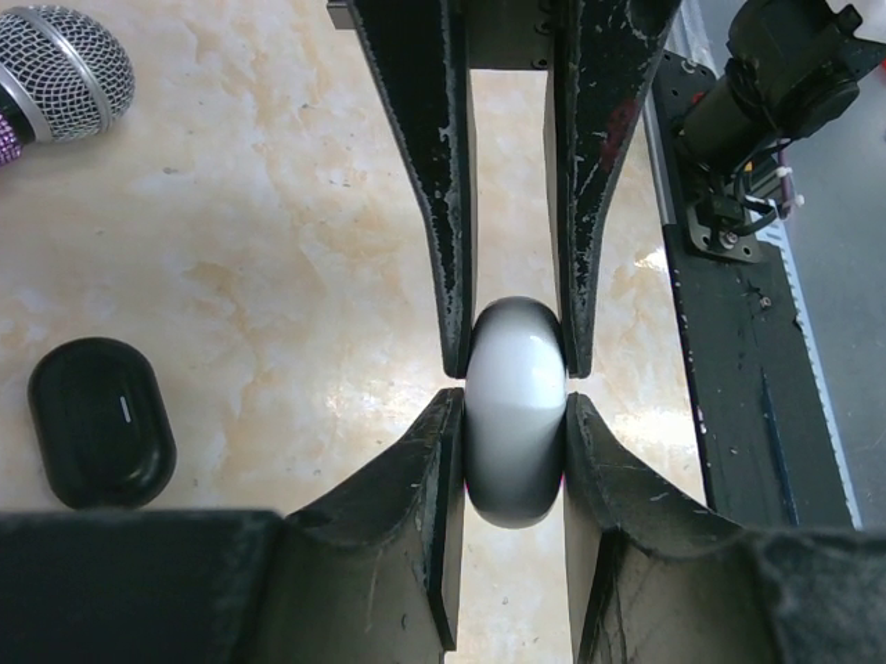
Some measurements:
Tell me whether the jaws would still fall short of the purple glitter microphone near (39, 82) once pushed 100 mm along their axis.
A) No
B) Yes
B)
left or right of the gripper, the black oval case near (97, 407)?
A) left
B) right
A)
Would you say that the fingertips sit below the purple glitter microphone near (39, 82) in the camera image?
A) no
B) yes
B)
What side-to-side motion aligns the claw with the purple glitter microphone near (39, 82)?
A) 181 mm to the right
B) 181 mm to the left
B)
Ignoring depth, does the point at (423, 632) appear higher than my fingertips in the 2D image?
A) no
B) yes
A)
